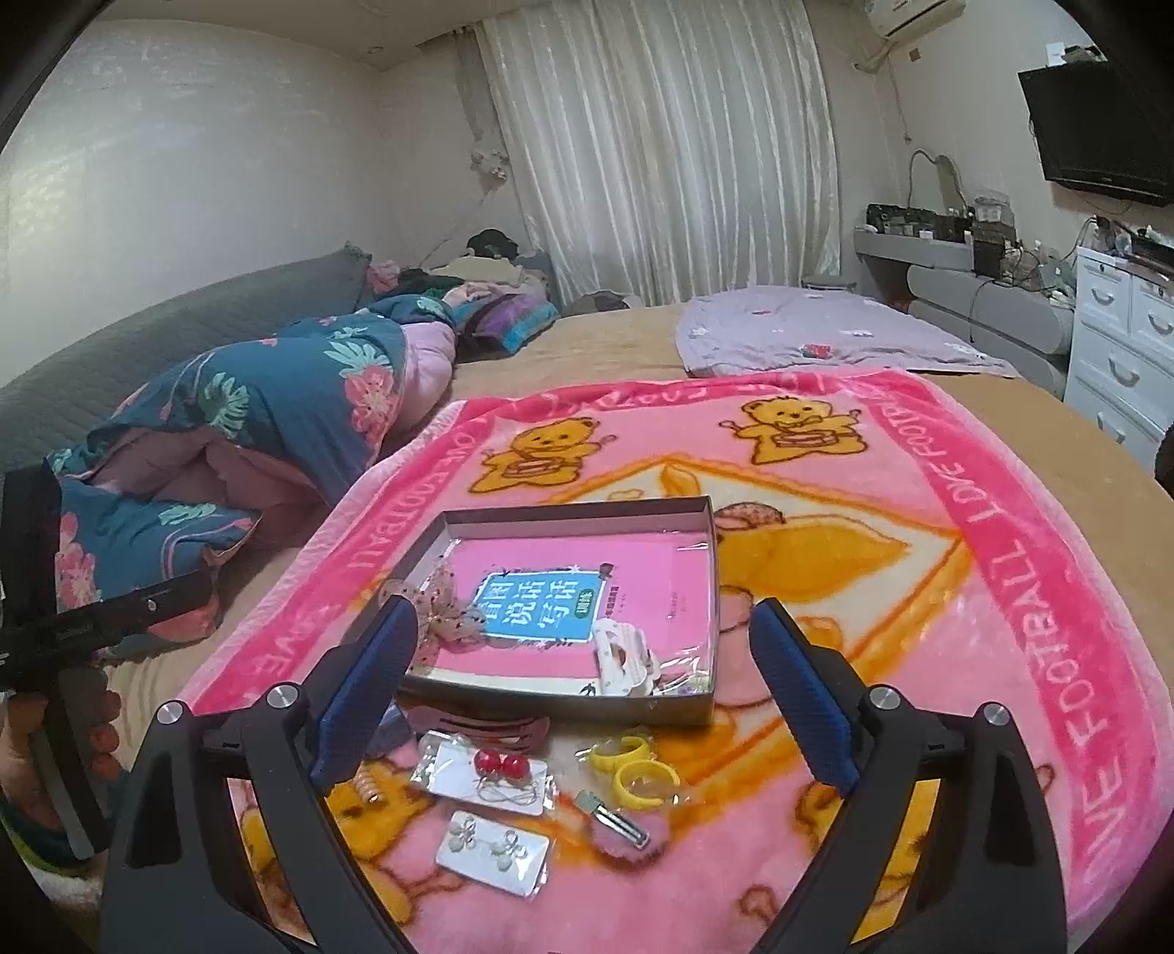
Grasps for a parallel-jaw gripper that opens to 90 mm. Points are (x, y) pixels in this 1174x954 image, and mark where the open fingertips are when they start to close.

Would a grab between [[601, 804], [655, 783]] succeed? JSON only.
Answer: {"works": false, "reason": "too_narrow"}

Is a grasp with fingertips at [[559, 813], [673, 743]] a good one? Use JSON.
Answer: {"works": true}

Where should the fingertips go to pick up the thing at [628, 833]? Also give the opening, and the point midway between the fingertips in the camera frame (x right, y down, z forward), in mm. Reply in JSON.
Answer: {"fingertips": [[564, 817], [690, 767]], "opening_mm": 80, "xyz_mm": [27, 183, 216]}

